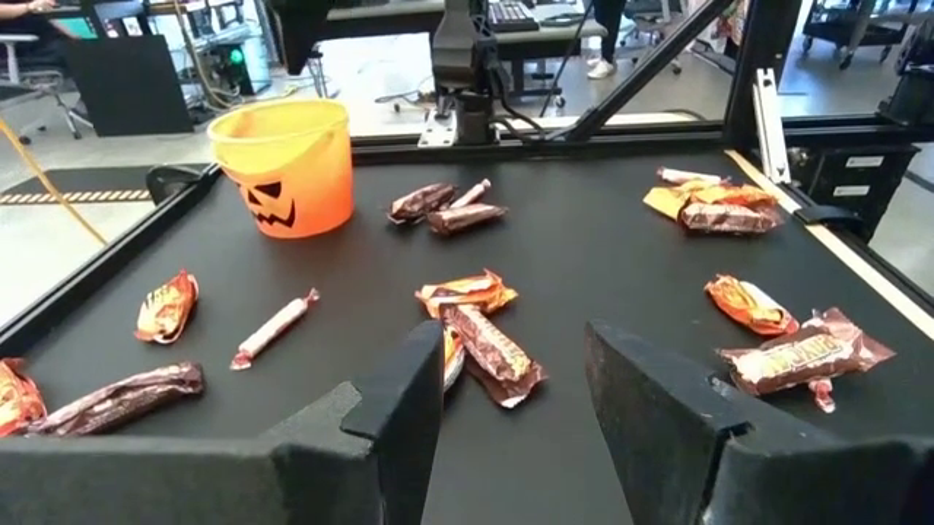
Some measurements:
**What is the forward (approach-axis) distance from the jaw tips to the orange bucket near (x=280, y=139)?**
35.9 cm.

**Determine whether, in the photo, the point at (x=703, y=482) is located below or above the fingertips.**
Below.

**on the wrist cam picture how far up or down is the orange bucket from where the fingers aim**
1.7 cm up.

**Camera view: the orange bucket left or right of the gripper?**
Left.

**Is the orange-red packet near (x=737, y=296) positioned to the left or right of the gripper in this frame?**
Right.

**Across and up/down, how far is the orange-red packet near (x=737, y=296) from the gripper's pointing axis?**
19.8 cm right and 9.2 cm down.

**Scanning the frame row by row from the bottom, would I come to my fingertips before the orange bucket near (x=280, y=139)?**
Yes.

